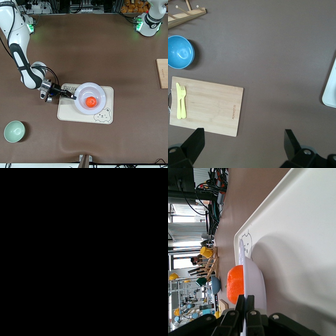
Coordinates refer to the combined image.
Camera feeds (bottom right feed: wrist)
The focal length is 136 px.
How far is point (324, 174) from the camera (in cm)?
12.0
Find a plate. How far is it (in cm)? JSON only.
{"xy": [256, 279], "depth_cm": 17.5}
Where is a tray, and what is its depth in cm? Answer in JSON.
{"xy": [317, 238], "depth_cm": 13.3}
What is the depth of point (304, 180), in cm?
14.3
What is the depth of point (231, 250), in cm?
55.4
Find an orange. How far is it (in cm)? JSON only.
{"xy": [235, 283], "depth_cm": 20.9}
